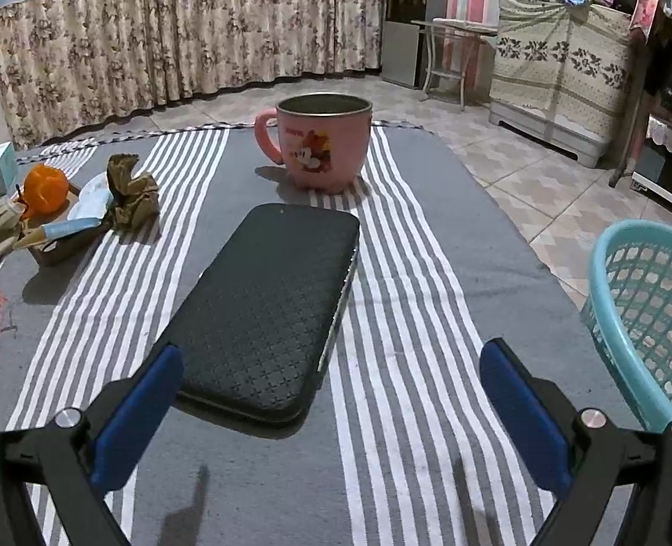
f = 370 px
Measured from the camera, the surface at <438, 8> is 2.09 meters away.
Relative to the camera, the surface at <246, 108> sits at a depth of 1.96 meters.
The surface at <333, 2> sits 2.15 meters from the camera.
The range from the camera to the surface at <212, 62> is 2.01 meters.
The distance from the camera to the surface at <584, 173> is 1.50 meters.
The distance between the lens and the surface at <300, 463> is 0.14 meters.
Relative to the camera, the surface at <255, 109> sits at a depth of 1.94 meters.
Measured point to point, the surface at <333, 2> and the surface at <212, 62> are 1.00 meters apart.
